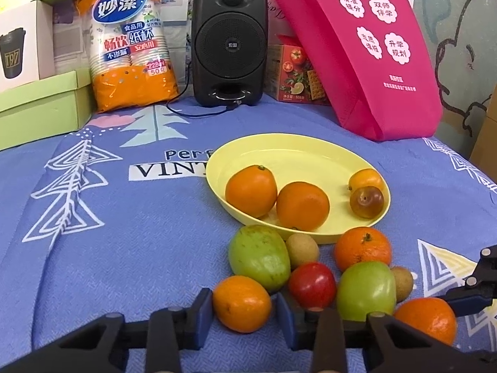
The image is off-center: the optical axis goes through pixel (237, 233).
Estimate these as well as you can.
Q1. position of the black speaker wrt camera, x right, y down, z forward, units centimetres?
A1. (-2.3, -29.9, 38.5)

